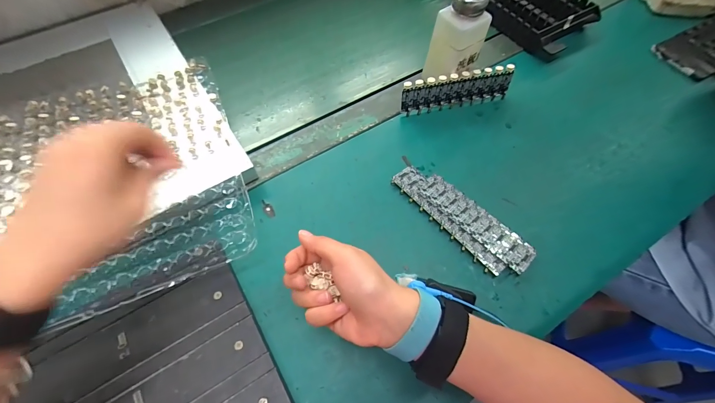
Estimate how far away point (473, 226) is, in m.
0.35
